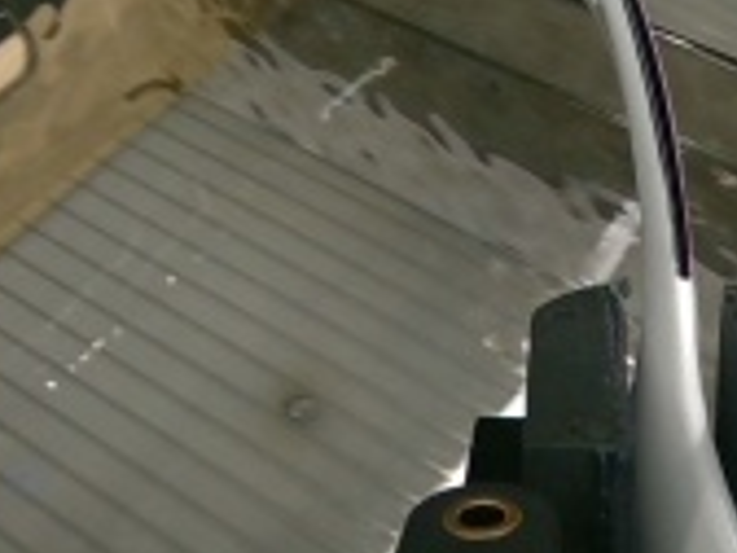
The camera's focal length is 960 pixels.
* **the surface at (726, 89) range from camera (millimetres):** 222
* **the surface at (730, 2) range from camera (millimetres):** 339
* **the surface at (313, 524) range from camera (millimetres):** 249
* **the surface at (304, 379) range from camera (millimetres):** 274
